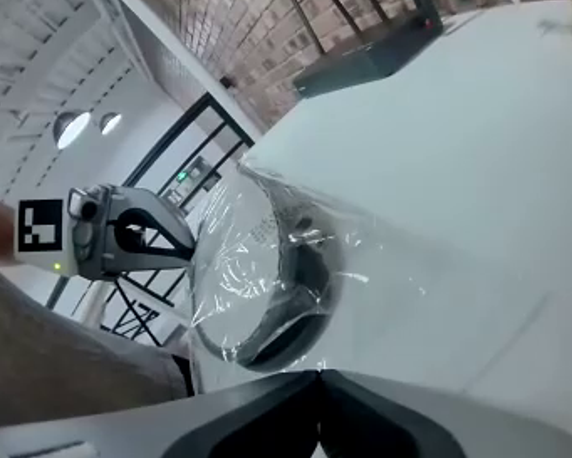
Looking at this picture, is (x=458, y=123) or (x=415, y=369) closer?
(x=415, y=369)

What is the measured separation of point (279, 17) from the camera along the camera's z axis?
71.0 cm

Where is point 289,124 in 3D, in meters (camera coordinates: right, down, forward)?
(0.004, -0.182, 0.430)

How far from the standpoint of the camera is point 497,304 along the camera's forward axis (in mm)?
78

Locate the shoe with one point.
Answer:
[274,294]

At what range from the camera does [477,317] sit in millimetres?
80

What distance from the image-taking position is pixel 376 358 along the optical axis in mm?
99

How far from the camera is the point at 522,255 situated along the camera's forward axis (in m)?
0.080

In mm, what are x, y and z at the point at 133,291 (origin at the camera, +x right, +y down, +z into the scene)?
(-1017, 398, 1552)

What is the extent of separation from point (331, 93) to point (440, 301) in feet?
1.317

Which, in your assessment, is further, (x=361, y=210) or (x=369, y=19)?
(x=369, y=19)

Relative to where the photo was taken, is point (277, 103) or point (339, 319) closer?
point (339, 319)

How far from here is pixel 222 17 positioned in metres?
0.952

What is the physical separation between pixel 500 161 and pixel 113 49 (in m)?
5.156

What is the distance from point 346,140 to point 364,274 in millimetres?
168

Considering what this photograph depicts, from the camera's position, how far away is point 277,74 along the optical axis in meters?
1.055

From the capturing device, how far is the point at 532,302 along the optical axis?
0.068 m

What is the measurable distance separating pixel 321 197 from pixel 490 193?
0.131 metres
